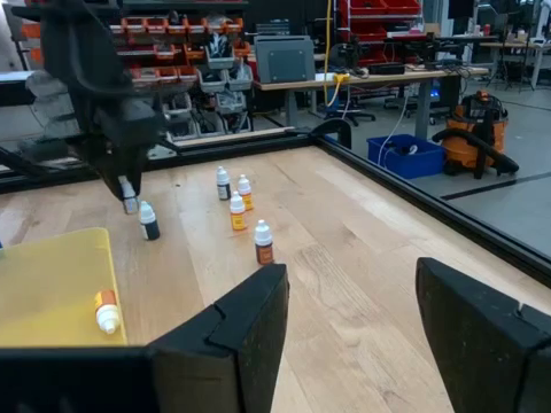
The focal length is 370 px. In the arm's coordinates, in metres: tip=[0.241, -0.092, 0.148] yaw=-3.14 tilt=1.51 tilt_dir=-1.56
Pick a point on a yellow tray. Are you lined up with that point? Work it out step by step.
Yellow tray: pixel (23, 287)
Spot straight below the gripper: below the image
Gap right in the image ≈ -0.277 m
Gap up in the image ≈ 0.176 m
Image right, in the arm's axes = (cos(yaw), sin(yaw)) = (cos(-3.14), sin(-3.14)) = (-1.000, -0.002)
Image up, in the arm's axes = (-sin(yaw), cos(yaw)) = (0.002, -1.000)
Move = gap right × image right + gap up × image up = -0.277 × (-1.000, -0.002) + 0.176 × (0.002, -1.000) = (0.277, -0.175) m
New position = tip + move = (0.241, -0.092) + (0.277, -0.175) = (0.518, -0.267) m
Length of the move = √(0.277² + (-0.175)²) = 0.328 m
Lined up (within 0.02 m)? 0.328 ≥ 0.02, so no
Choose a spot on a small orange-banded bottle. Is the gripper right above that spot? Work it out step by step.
Small orange-banded bottle: pixel (238, 204)
Spot straight below the gripper: below the image
Gap right in the image ≈ -0.113 m
Gap up in the image ≈ 0.331 m
Image right, in the arm's axes = (cos(yaw), sin(yaw)) = (cos(-3.14), sin(-3.14)) = (-1.000, -0.002)
Image up, in the arm's axes = (-sin(yaw), cos(yaw)) = (0.002, -1.000)
Move = gap right × image right + gap up × image up = -0.113 × (-1.000, -0.002) + 0.331 × (0.002, -1.000) = (0.114, -0.331) m
New position = tip + move = (0.241, -0.092) + (0.114, -0.331) = (0.355, -0.423) m
Length of the move = √(0.114² + (-0.331)²) = 0.350 m
Lined up (within 0.02 m)? 0.350 ≥ 0.02, so no
